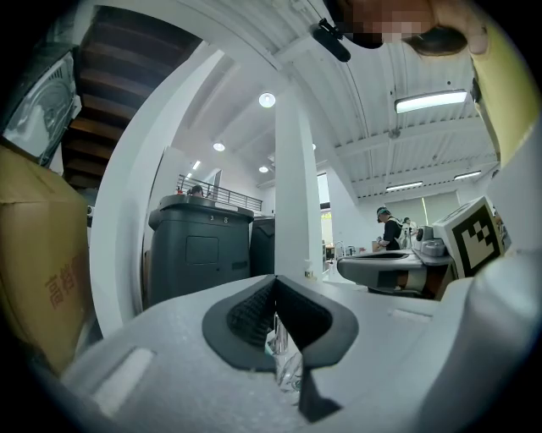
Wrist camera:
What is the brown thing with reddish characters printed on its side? It looks like a cardboard box.
How far off is the spot at (158, 272) from the dark bin at (203, 246)? Report lengths in m. 0.23 metres
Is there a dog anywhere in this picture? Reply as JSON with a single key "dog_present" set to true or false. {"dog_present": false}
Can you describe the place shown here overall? This is a fisheye view of a bright indoor space with white walls, white pillars and a high ceiling with lights. A gripper with dark jaws fills the foreground, with a large dark grey container behind it and a staircase at the upper left. Someone in dark clothing and a cap is standing in the background on the right.
